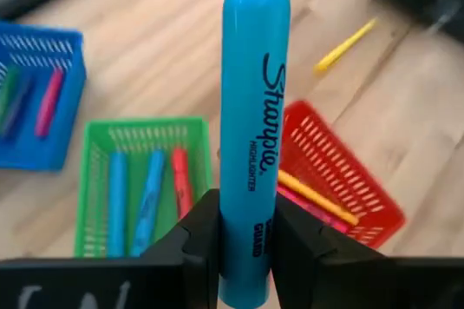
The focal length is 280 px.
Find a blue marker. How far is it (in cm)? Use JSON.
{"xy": [257, 15], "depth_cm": 6.4}
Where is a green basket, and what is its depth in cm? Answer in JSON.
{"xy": [138, 135], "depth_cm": 27.7}
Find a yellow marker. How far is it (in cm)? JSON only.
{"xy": [288, 180], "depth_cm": 29.8}
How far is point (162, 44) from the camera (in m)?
0.367
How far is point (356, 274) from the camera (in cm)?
4.6
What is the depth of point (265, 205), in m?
0.079
